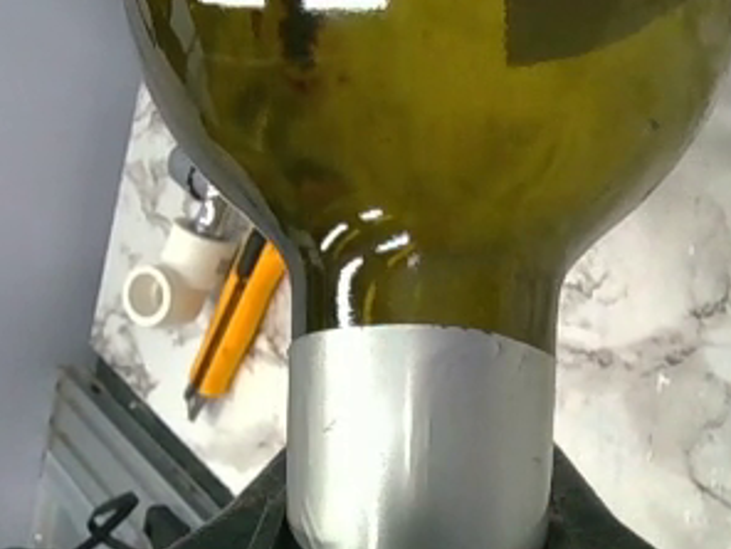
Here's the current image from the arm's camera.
Looking through the camera, the point at (551, 208) is about 9.6 cm away.
The image puts the point at (346, 441) at a depth of 9.3 cm.
Seen from the camera, the point at (549, 110) lies at a depth of 9.0 cm.
Measured from the camera, the point at (260, 332) sits behind the point at (692, 513) by 23.2 cm.
The distance from the camera to the point at (364, 117) is 9.1 cm.
